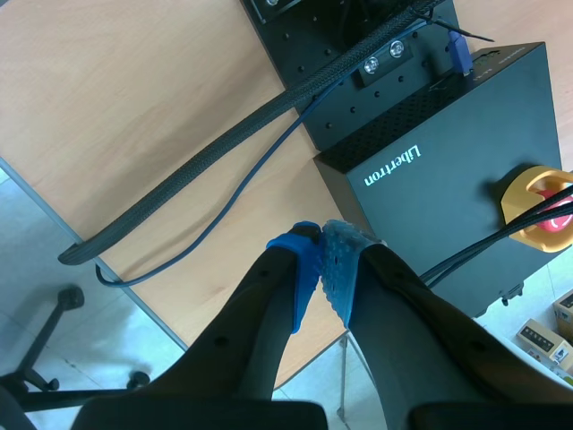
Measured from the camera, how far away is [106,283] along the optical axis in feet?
1.138

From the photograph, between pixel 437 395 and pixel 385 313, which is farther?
pixel 385 313

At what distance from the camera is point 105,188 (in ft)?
1.034

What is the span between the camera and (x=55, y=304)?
3.460 ft

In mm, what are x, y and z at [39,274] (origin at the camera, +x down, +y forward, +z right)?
(153, 1013, -726)

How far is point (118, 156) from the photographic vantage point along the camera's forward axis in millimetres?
310

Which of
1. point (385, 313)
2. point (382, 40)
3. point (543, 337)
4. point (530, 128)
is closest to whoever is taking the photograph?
point (385, 313)

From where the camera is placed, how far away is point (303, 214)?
38.3cm

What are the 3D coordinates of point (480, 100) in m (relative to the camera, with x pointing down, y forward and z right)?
(-0.108, 0.312, 0.170)

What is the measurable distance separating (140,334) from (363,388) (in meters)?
0.980

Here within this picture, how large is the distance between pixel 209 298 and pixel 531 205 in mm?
336

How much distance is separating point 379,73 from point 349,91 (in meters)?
0.033

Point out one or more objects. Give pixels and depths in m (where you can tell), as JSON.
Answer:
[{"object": "yellow-and-red button", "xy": [542, 198]}, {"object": "wooden desk", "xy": [126, 117], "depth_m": 0.302}, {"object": "black box", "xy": [439, 171], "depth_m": 0.324}]

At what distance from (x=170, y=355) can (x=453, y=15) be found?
1.258m

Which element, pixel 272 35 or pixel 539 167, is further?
pixel 539 167

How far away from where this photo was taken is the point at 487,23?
37.7cm

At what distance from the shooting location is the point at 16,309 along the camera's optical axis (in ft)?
3.363

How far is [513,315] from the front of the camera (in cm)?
177.8
